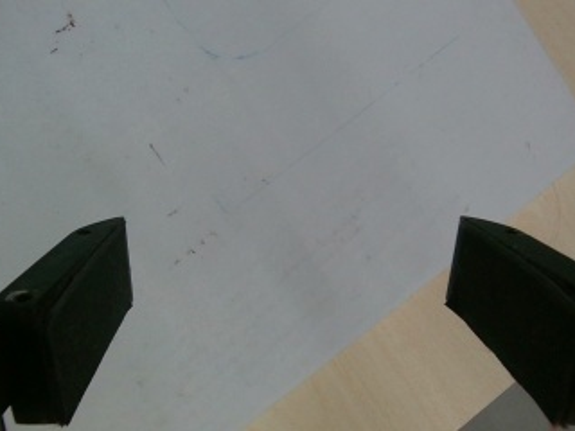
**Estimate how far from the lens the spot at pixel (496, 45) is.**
28.9 centimeters

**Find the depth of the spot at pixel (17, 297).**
6.1 centimeters

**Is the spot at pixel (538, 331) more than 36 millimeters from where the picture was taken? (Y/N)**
Y

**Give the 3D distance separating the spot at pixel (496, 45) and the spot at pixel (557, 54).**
6.1 centimeters

